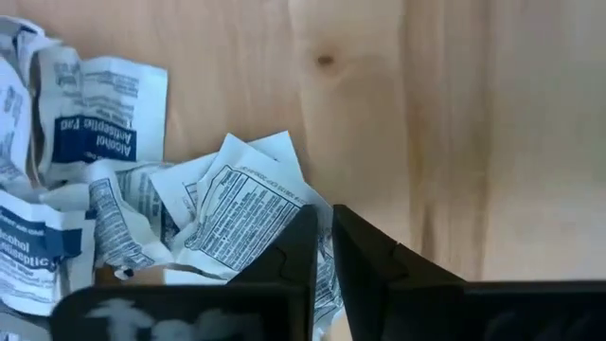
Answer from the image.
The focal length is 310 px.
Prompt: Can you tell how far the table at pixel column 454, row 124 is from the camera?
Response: 9.5 centimeters

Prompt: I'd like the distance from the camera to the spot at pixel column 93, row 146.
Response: 10.4 centimeters

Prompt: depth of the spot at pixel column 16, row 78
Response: 9.1 centimeters

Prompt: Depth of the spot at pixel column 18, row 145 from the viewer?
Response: 9.4 centimeters

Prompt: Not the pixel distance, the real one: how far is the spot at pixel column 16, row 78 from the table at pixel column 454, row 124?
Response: 13.3 centimeters

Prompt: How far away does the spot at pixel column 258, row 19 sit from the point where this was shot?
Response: 9.3 centimeters

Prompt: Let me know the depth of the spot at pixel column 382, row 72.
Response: 9.3 centimeters

